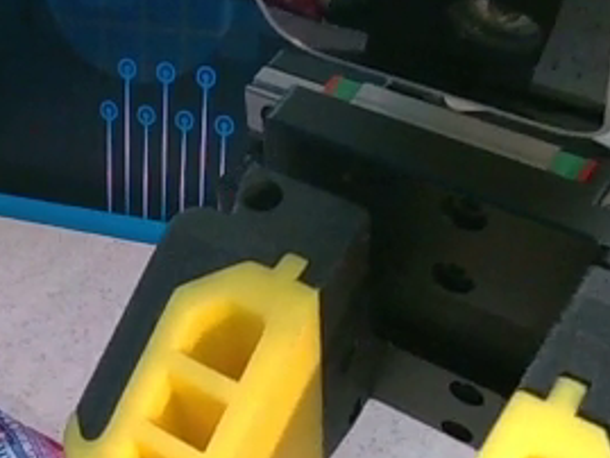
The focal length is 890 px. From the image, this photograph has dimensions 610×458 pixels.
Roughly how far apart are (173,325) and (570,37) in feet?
0.204

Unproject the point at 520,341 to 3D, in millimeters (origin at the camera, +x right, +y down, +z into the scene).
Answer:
(33, 18, 144)

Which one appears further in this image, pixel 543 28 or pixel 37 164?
pixel 37 164

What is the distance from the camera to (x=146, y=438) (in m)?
0.120

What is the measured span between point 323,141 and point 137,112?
0.675 meters

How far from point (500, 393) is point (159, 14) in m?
0.648

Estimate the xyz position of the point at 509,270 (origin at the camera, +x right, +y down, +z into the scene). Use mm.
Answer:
(29, 6, 134)

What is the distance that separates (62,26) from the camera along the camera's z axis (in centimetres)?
77.9

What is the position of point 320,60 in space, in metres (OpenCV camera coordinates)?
(0.002, -0.027, 0.152)

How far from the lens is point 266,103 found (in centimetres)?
15.3

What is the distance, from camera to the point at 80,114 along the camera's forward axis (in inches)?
31.64

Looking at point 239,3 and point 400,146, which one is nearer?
point 400,146

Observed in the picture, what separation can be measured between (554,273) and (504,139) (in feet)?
0.069

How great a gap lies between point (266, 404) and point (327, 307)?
18 millimetres

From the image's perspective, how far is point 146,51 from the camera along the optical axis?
76.5 centimetres

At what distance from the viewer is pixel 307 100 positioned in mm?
141

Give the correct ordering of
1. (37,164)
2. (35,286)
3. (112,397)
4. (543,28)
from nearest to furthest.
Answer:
(543,28)
(112,397)
(35,286)
(37,164)

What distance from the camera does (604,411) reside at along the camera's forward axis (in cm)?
11.1

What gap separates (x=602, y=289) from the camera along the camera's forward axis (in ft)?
0.389

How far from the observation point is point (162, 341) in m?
0.126

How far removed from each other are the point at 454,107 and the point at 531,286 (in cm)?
3.0

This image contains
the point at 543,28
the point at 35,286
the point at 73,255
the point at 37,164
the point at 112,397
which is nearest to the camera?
the point at 543,28

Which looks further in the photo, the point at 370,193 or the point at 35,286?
the point at 35,286
